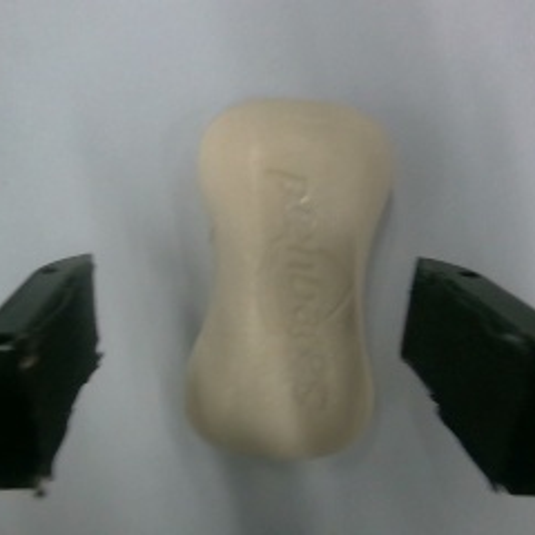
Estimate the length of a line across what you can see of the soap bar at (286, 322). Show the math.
True size ~ 9.1 cm
Opposite edges: (278, 458), (299, 102)
Apparent size = sqrt((299 - 278)**2 + (458 - 102)**2) = 357 px
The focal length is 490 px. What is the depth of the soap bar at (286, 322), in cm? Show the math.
Depth = focal length * true size / apparent size = 490 * 9.1 / 357 = 12.5 cm
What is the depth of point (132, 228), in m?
0.144
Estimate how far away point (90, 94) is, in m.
0.141
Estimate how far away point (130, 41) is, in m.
0.141
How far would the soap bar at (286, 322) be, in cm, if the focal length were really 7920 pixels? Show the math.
Depth = focal length * true size / apparent size = 7920 * 9.1 / 357 = 201.9 cm
